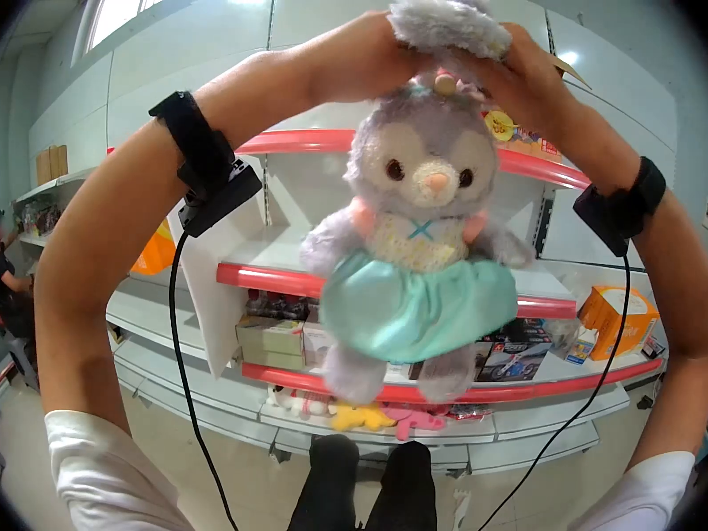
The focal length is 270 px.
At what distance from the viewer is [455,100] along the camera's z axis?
19.1 centimetres

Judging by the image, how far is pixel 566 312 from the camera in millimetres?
513

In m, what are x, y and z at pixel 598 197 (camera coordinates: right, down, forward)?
(0.228, -0.063, 0.170)

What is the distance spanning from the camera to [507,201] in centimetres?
73.8

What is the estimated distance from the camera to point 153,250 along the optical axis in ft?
1.724

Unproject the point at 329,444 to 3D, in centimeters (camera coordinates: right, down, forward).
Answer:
(-6.2, 47.0, 60.1)

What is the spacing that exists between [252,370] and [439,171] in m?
0.744

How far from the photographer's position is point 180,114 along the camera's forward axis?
0.110 meters

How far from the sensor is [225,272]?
573mm

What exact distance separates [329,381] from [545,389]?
2.625 ft

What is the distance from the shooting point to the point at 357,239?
0.269 m

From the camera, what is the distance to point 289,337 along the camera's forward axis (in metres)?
0.645

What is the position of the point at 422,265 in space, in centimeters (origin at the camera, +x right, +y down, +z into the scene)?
(6.3, 0.0, 24.4)

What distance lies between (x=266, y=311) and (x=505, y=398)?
0.751 metres

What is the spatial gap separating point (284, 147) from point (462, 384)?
75.6cm

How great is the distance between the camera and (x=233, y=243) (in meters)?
0.647
